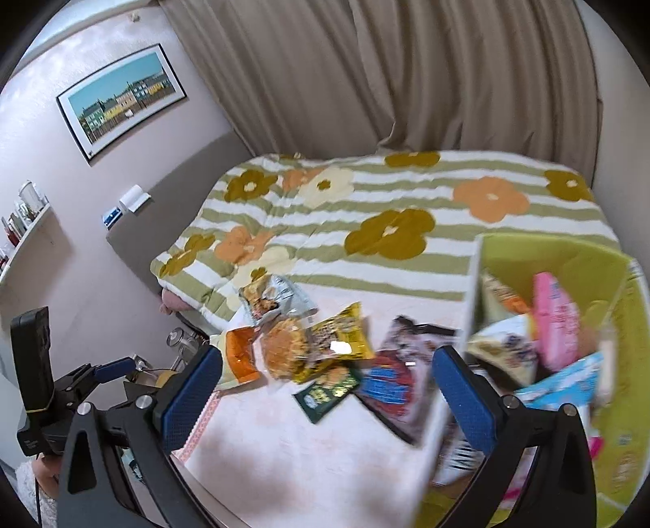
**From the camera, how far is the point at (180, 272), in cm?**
Estimated at 86.7 cm.

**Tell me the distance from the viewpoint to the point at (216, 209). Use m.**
Depth: 1.137 m.

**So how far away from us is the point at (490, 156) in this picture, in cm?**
Roughly 79.4 cm.

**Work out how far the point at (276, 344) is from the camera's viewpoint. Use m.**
Estimated at 0.347 m.

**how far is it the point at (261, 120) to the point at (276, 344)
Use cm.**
~153.5 cm

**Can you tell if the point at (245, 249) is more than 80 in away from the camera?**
No

